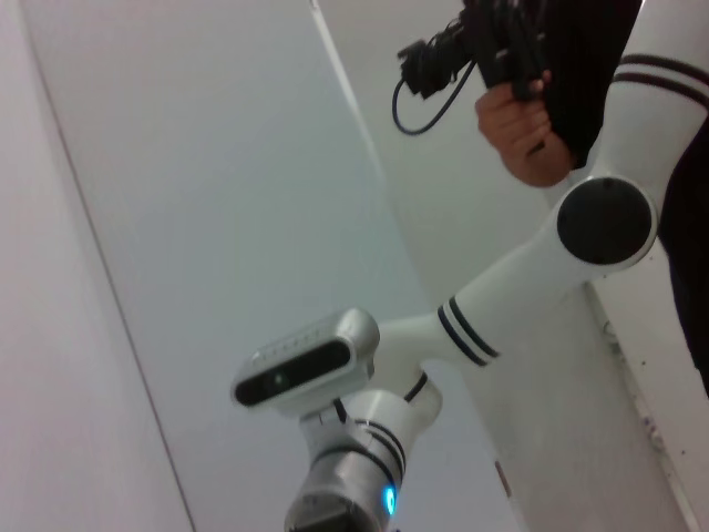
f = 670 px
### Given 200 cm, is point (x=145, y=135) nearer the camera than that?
yes

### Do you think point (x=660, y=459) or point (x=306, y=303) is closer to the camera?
point (x=306, y=303)

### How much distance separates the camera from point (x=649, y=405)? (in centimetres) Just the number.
183.6

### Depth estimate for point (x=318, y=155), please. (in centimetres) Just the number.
89.3

